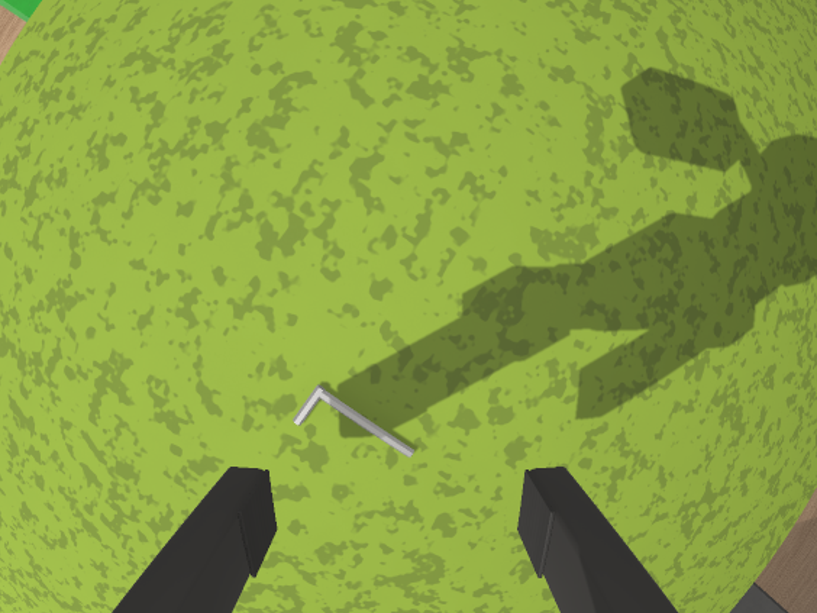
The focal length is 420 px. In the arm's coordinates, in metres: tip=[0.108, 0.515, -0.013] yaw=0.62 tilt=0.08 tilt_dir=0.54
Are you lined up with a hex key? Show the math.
Hex key: at (351, 415)
Spot straight below the gripper: (388, 446)
Gap right in the image ≈ -0.015 m
Gap up in the image ≈ 0.015 m
Image right, in the arm's axes = (cos(yaw), sin(yaw)) = (cos(0.62), sin(0.62)) = (0.814, 0.581)
Image up, in the arm's axes = (-sin(yaw), cos(yaw)) = (-0.581, 0.814)
Move = gap right * image right + gap up * image up = -0.015 * (0.814, 0.581) + 0.015 * (-0.581, 0.814) = (-0.021, 0.003) m
New position = tip + move = (0.108, 0.515) + (-0.021, 0.003) = (0.087, 0.518) m
Distance to move = sqrt((-0.021)^2 + 0.003^2) = 0.021 m
Lined up (within 0.02 m)? 0.021 >= 0.02, so no
